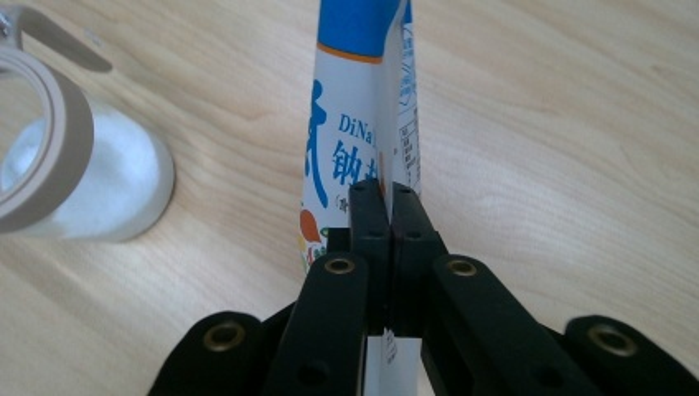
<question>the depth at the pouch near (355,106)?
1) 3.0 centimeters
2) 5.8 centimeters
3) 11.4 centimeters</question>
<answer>3) 11.4 centimeters</answer>
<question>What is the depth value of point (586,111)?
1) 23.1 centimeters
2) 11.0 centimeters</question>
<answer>1) 23.1 centimeters</answer>
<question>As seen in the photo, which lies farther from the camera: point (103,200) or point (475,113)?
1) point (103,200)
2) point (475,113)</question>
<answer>2) point (475,113)</answer>
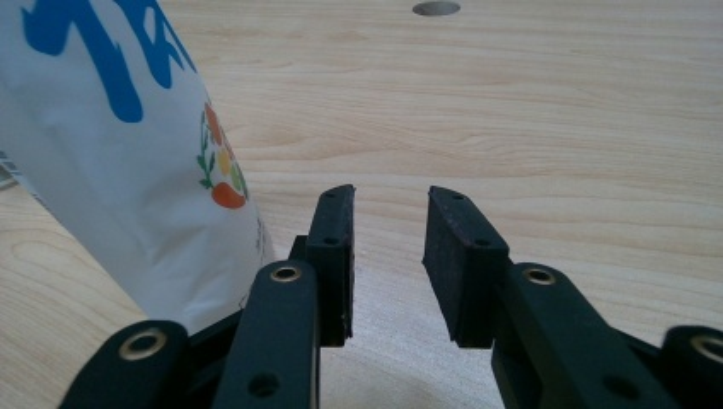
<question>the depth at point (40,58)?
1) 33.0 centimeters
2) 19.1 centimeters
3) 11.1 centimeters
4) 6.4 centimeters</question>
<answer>4) 6.4 centimeters</answer>
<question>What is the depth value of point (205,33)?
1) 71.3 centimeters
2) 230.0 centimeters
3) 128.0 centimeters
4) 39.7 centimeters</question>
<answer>4) 39.7 centimeters</answer>
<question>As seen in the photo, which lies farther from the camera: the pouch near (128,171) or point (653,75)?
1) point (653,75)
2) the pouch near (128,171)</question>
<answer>1) point (653,75)</answer>
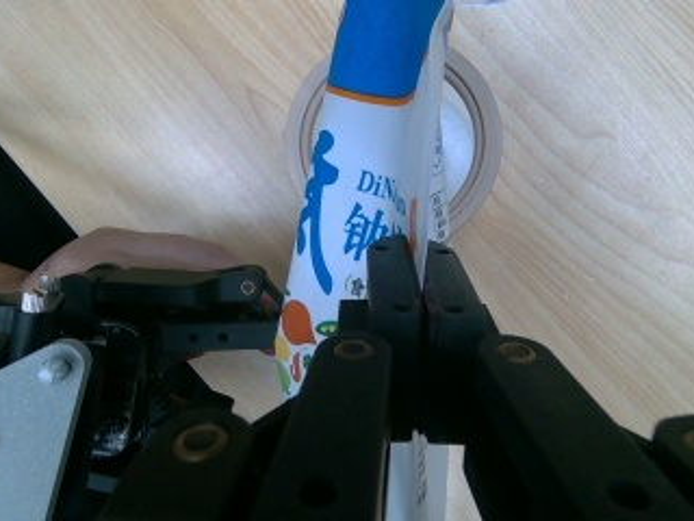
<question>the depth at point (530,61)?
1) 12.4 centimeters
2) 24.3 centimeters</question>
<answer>2) 24.3 centimeters</answer>
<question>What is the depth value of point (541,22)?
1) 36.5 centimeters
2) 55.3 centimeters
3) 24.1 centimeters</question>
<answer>3) 24.1 centimeters</answer>
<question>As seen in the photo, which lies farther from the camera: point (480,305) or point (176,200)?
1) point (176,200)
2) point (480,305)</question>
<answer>1) point (176,200)</answer>
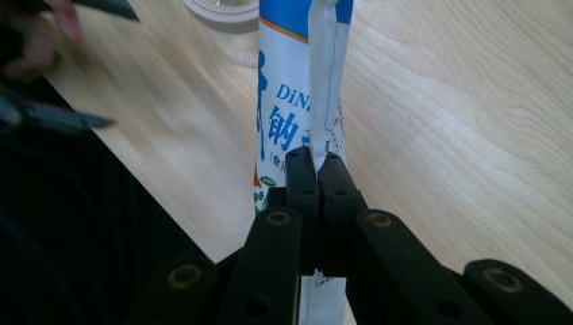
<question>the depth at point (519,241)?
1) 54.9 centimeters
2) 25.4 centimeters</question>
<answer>2) 25.4 centimeters</answer>
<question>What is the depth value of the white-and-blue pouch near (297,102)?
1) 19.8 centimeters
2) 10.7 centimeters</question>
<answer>2) 10.7 centimeters</answer>
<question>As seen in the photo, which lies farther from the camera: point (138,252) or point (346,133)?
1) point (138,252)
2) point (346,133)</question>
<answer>1) point (138,252)</answer>
